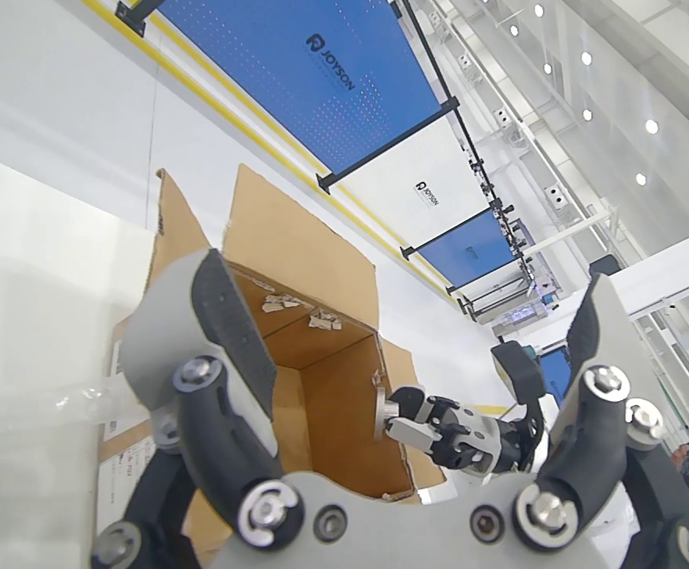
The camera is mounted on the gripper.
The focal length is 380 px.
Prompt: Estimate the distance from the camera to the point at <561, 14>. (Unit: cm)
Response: 785

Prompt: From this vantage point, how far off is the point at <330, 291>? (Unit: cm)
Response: 52

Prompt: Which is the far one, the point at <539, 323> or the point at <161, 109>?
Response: point at <539, 323>

